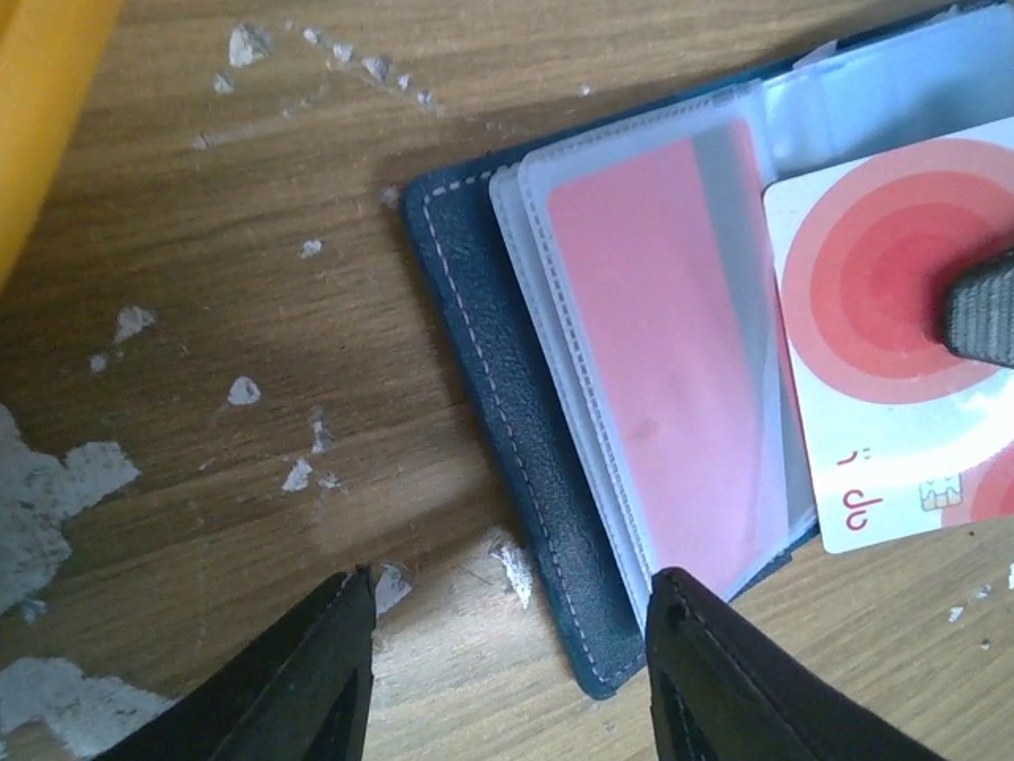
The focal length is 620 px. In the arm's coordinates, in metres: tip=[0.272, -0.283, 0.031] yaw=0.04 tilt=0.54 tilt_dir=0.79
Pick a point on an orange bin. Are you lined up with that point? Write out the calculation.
Orange bin: pixel (51, 38)
Going straight down, the gripper lands at: (465, 566)
Offset right in the picture ~ -0.050 m
Offset up in the picture ~ 0.069 m
Picture right, in the arm's axes = (cos(yaw), sin(yaw)) = (cos(0.04), sin(0.04)) = (0.999, 0.040)
Picture up, in the arm's axes = (-sin(yaw), cos(yaw)) = (-0.040, 0.999)
Move = offset right * picture right + offset up * picture up = -0.050 * (0.999, 0.040) + 0.069 * (-0.040, 0.999) = (-0.053, 0.067) m
Target = tip + move = (0.272, -0.283) + (-0.053, 0.067) = (0.219, -0.216) m
Length of the move = sqrt((-0.053)**2 + 0.067**2) = 0.085 m
Lined up (within 0.02 m)? 0.085 >= 0.02, so no
